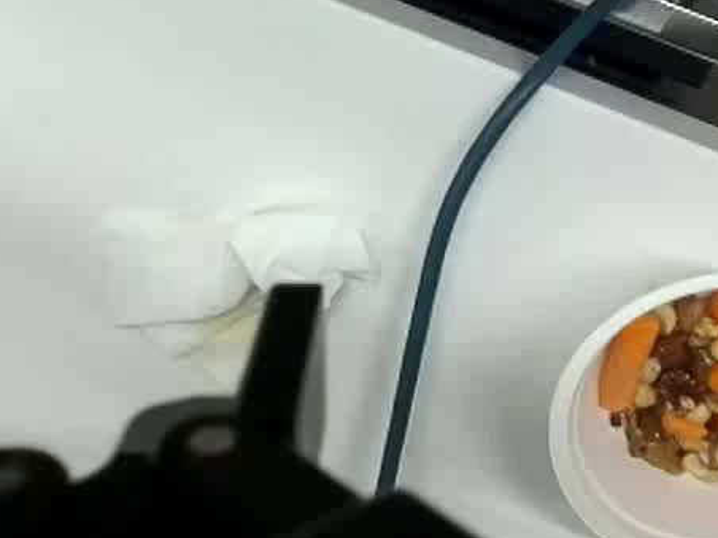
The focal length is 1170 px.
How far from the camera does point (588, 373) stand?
0.499 meters

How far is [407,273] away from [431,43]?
10.9cm

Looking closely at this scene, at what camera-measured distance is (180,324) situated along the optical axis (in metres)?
0.547

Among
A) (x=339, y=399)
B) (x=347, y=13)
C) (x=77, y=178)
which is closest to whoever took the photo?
(x=347, y=13)

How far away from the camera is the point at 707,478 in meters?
0.548

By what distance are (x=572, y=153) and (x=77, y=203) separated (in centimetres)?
22.1

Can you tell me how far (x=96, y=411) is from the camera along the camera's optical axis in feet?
1.900

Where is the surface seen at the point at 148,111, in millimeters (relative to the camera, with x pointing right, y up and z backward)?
(-90, 68, -504)

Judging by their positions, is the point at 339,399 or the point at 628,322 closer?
the point at 628,322

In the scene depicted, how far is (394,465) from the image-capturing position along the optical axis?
544mm

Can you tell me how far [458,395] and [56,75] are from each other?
0.769 feet

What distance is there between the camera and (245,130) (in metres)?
0.504

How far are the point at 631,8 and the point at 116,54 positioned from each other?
0.223 metres

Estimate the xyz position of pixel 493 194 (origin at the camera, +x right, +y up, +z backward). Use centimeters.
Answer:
(5.9, 3.3, -50.9)

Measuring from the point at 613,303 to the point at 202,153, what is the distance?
0.646ft

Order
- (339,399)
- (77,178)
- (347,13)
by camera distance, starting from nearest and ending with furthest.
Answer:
(347,13), (77,178), (339,399)

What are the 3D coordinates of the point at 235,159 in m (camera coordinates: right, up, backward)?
(-0.053, 0.048, -0.510)

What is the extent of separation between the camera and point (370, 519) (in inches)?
3.81

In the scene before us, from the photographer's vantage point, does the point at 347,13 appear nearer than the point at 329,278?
Yes

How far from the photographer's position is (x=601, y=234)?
1.683 ft

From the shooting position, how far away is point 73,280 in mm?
546

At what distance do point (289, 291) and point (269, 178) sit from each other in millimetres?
364
